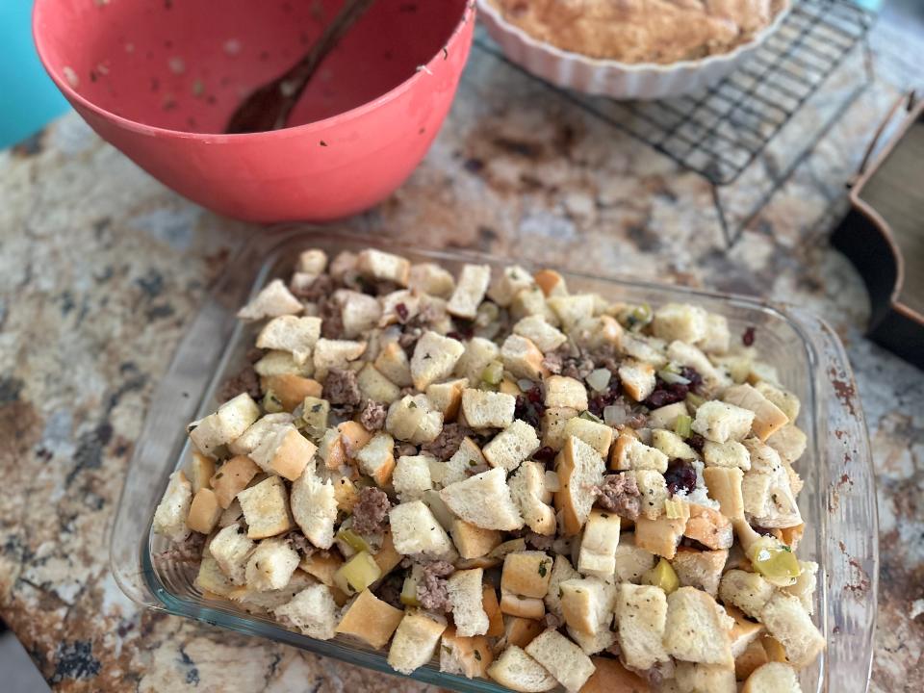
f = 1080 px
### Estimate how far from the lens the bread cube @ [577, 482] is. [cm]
Roughly 45.6 cm

